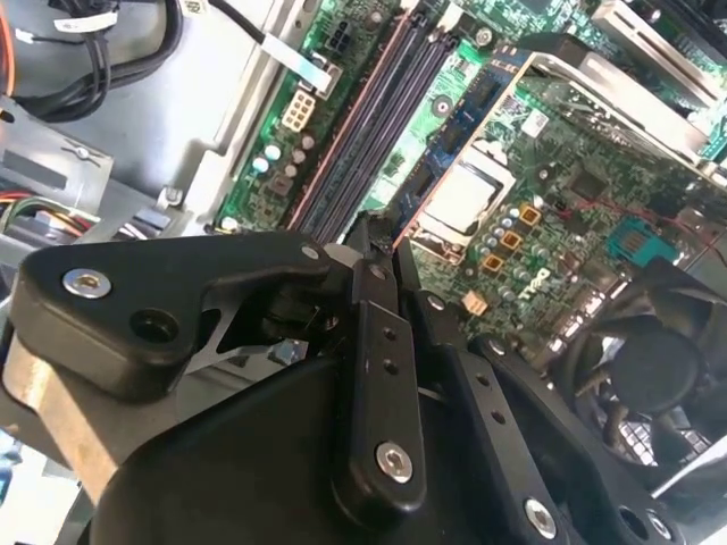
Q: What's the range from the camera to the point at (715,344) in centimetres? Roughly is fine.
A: roughly 20 centimetres
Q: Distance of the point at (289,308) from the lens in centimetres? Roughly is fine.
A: roughly 11 centimetres
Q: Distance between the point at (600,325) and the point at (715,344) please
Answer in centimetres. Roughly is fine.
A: roughly 6 centimetres
